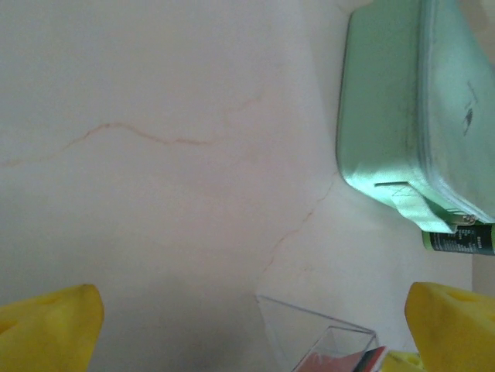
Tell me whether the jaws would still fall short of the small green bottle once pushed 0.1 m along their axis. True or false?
true
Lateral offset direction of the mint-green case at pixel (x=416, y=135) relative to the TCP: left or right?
right
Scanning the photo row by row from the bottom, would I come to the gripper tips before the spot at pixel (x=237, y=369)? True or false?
false
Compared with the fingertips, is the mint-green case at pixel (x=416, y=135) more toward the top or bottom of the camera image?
top
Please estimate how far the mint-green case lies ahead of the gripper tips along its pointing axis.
0.181 m
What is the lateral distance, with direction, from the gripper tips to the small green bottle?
right 0.294 m
